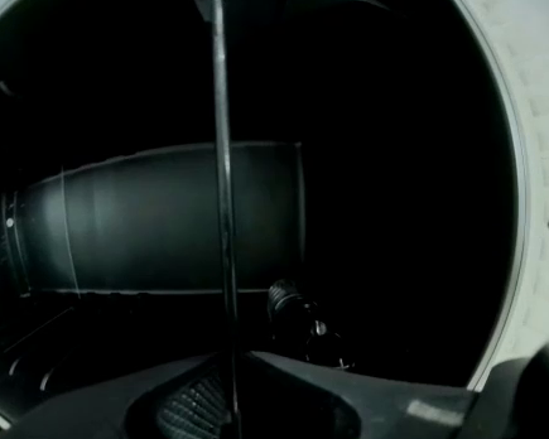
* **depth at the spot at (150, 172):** 29 cm.
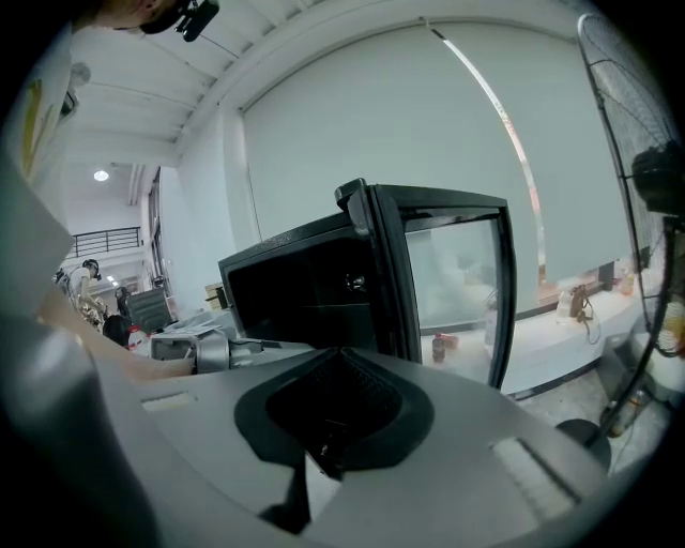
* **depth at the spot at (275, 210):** 105 cm.
